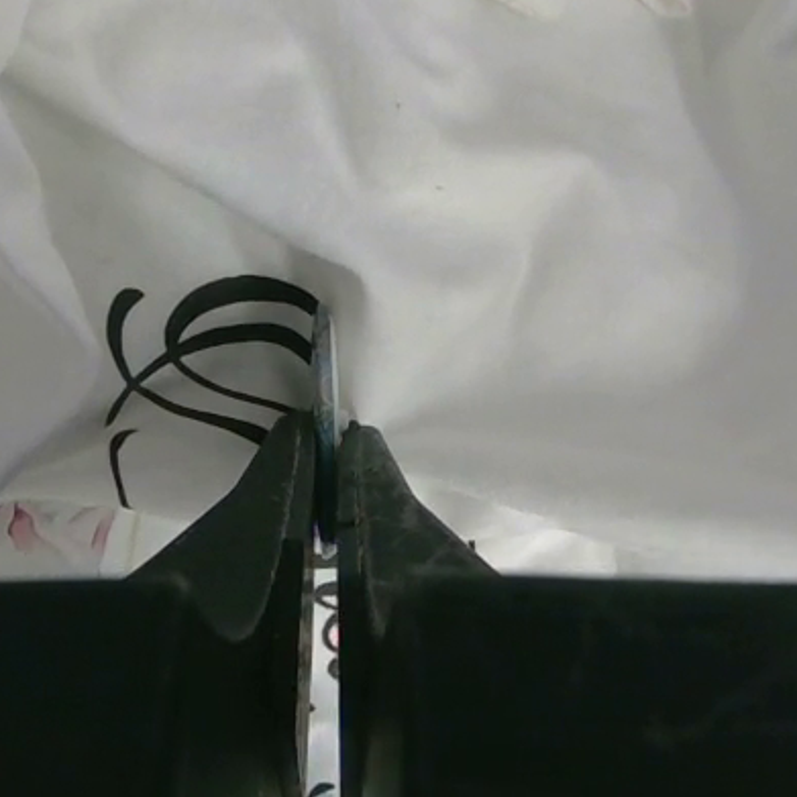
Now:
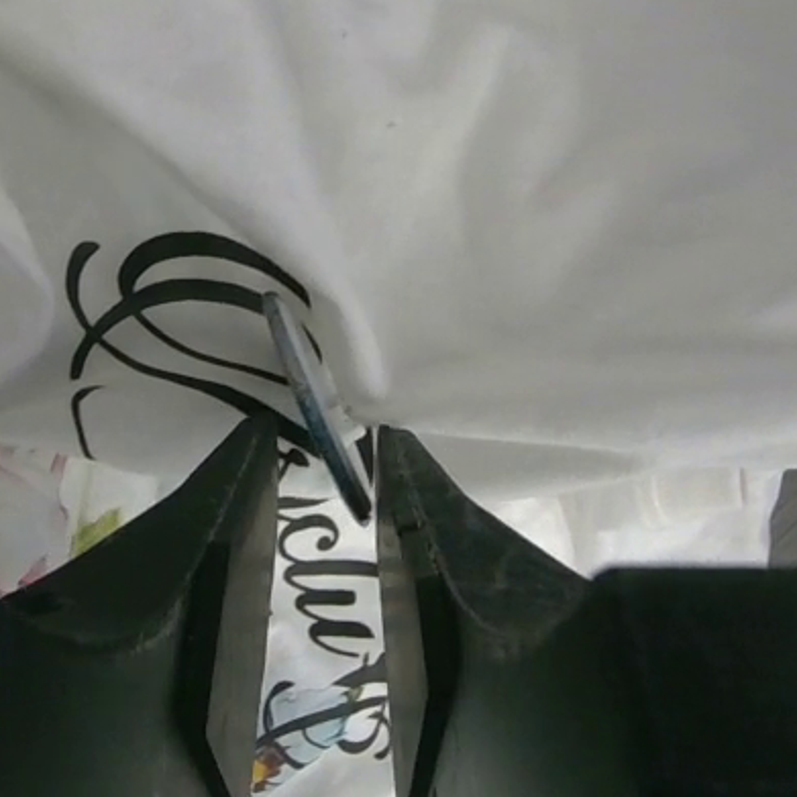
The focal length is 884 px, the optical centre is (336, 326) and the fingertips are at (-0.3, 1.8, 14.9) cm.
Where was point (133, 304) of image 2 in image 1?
[176, 351]
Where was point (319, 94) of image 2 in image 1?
[369, 158]
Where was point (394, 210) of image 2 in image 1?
[434, 268]
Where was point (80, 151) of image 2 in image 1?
[129, 202]
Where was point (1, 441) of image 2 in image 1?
[38, 500]
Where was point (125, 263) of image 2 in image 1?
[174, 313]
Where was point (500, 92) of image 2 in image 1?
[547, 176]
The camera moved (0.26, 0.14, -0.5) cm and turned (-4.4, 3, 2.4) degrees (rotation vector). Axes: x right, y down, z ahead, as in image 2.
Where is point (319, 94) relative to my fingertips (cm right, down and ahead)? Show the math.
In image 1: (369, 158)
Lens distortion: small
Corrected for the turn = (369, 158) rotated by (4.4, -3, -2.4) degrees = (314, 86)
Shift in y = 86 - 94 = -8 px, too small to triangulate
Depth ≈ 14.6 cm
Right of the camera = (x - centre x) * depth / focal length = (319 - 336) * 14.6 / 884 = -0.3 cm
Down from the camera = (y - centre y) * depth / focal length = (94 - 326) * 14.6 / 884 = -3.8 cm
Offset = (right, down, depth) - fingertips = (-0.3, -3.8, 14.6) - (-0.3, 1.8, 14.9) = (0.0, -5.6, -0.3) cm
Would the fingertips close on that exact spot? no
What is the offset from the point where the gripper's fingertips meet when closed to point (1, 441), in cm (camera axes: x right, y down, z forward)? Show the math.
In image 1: (38, 500)
Lens distortion: too large to triangulate
Depth ≈ 15.3 cm
Right of the camera = (x - centre x) * depth / focal length = (1 - 336) * 15.3 / 884 = -5.8 cm
Down from the camera = (y - centre y) * depth / focal length = (441 - 326) * 15.3 / 884 = 2.0 cm
Offset = (right, down, depth) - fingertips = (-5.8, 2.0, 15.3) - (-0.3, 1.8, 14.9) = (-5.5, 0.2, 0.4) cm
Would the fingertips close on that exact spot? no
